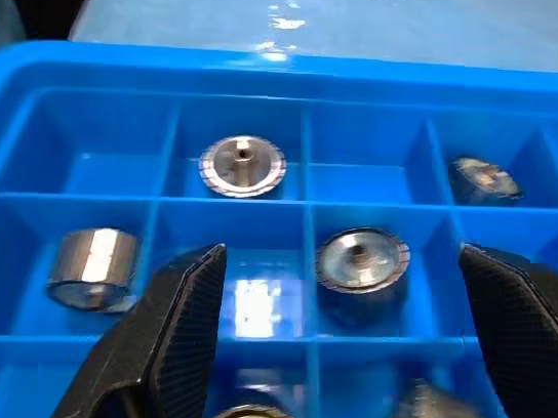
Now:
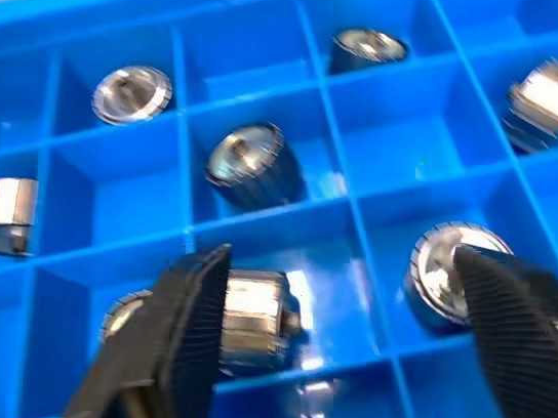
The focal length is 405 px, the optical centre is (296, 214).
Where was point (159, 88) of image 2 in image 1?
[275, 165]
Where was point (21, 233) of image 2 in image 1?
[104, 290]
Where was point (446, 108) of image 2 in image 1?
[546, 252]
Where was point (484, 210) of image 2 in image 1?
out of view
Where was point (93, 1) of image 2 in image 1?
[239, 70]
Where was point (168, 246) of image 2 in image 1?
[281, 350]
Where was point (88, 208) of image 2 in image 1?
hidden
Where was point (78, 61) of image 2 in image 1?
[194, 118]
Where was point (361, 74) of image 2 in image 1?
[490, 208]
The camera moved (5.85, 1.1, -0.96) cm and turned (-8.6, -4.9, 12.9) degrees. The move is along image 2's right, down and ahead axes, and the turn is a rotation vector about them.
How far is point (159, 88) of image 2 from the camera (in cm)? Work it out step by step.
Same point in image 1: (275, 165)
Lens distortion: small
Corrected for the turn = (275, 165) rotated by (8.6, 4.9, -12.9) degrees = (292, 105)
Shift in x = 292 - 159 = 133 px
Pixels from centre = 292 - 296 = -4 px
Depth = (focal length · move right - pixels from centre · move ahead) / shift = (405 · 5.85 - (-4) · (-0.96)) / 133 = (2369.25 - 3.84) / 133 = 2365.41 / 133 = 17.8 cm
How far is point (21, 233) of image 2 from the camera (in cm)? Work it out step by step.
Same point in image 1: (104, 290)
Lens distortion: small
Corrected for the turn = (104, 290) rotated by (8.6, 4.9, -12.9) degrees = (162, 262)
Shift in x = 162 - 21 = 141 px
Pixels from centre = 162 - 296 = -134 px
Depth = (focal length · move right - pixels from centre · move ahead) / shift = (405 · 5.85 - (-134) · (-0.96)) / 141 = (2369.25 - 128.64) / 141 = 2240.61 / 141 = 15.9 cm
